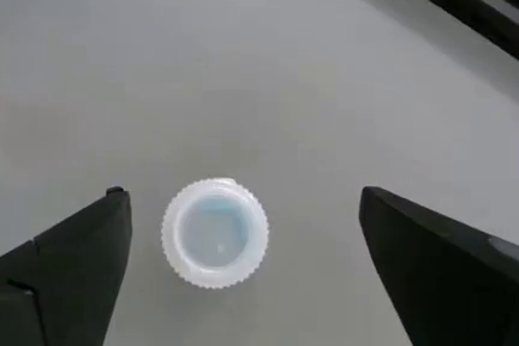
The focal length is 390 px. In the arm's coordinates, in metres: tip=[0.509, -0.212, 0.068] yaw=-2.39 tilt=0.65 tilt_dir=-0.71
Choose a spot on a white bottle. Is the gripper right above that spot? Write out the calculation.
White bottle: at (214, 233)
Going straight down, the gripper lands at: (255, 211)
Gap right in the image: about -0.013 m
Gap up in the image: about -0.006 m
Image right, in the arm's axes = (cos(yaw), sin(yaw)) = (cos(-2.39), sin(-2.39)) = (-0.731, -0.683)
Image up, in the arm's axes = (-sin(yaw), cos(yaw)) = (0.683, -0.731)
Move = gap right * image right + gap up * image up = -0.013 * (-0.731, -0.683) + (-0.006) * (0.683, -0.731) = (0.005, 0.013) m
Goal = tip + move = (0.509, -0.212) + (0.005, 0.013) = (0.514, -0.199) m
Distance to move = sqrt(0.005^2 + 0.013^2) = 0.014 m
Lined up (within 0.02 m)? 0.014 < 0.02, so yes
